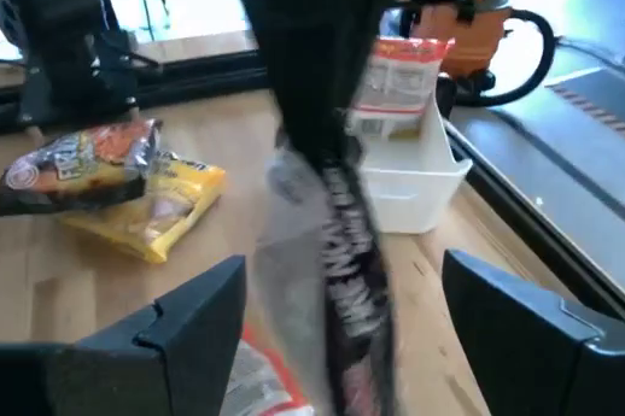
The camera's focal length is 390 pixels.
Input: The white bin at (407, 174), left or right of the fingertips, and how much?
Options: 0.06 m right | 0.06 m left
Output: 0.06 m right
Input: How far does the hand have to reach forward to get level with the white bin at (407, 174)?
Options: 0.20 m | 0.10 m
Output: 0.20 m
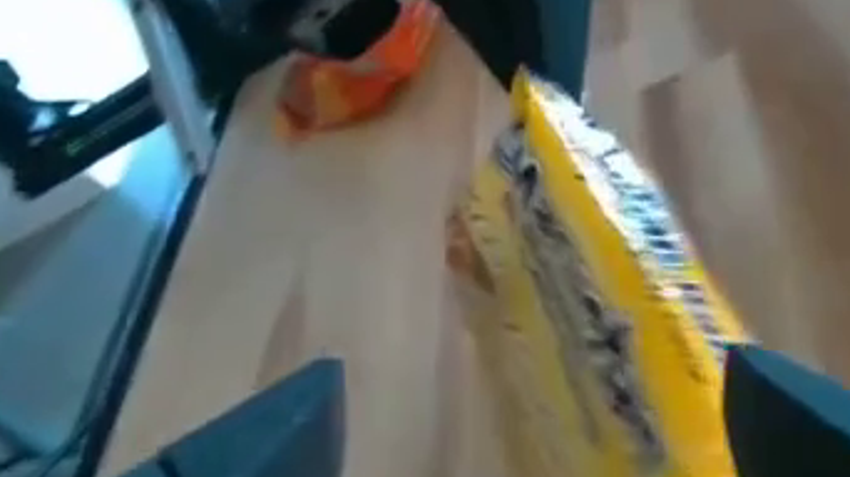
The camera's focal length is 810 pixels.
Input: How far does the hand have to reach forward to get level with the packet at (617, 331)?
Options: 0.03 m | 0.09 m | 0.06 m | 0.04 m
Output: 0.06 m
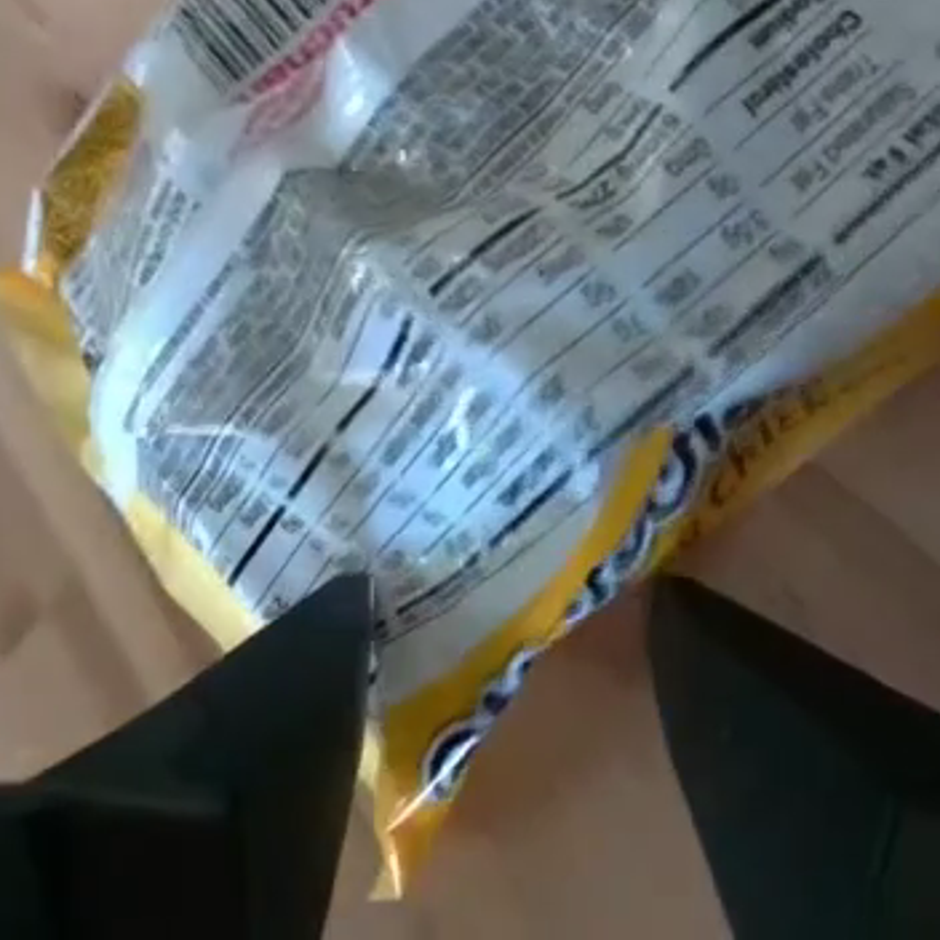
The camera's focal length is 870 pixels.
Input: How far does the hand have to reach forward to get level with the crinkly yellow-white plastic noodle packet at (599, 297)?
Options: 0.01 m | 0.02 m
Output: 0.01 m
